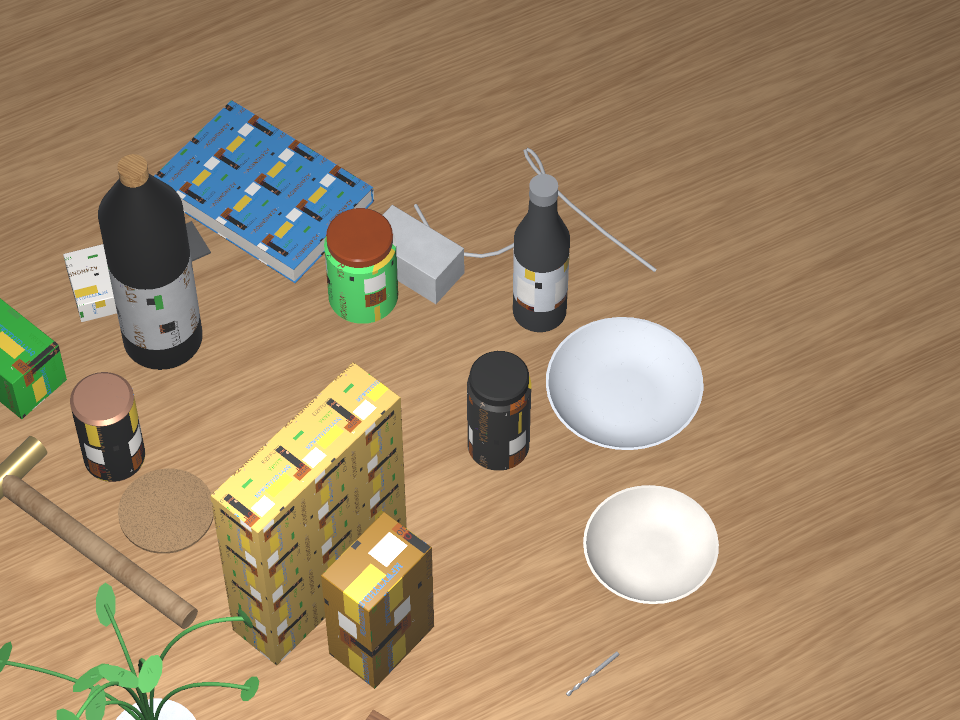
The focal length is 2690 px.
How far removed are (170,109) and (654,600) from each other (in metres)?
0.851

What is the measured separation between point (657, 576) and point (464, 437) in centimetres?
26.5

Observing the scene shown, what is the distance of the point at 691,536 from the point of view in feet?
9.261

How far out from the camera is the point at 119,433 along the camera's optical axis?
2791 mm

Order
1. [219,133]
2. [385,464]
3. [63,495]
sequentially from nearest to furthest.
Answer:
[385,464]
[63,495]
[219,133]

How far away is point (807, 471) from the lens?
2.877m

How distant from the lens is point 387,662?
2721mm

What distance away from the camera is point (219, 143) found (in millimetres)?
3081

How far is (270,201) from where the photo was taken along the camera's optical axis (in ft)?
9.963

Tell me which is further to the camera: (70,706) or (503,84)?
(503,84)

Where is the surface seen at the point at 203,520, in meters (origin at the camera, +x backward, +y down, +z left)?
(-2.839, 0.169, 0.292)

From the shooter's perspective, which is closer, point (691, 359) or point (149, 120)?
point (691, 359)

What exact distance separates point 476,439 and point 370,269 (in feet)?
0.726

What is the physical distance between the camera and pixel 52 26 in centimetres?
321.1

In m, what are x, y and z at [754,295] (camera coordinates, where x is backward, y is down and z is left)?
(-3.000, -0.072, -0.306)

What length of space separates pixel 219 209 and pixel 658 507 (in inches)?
24.09

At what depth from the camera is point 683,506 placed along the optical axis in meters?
2.829
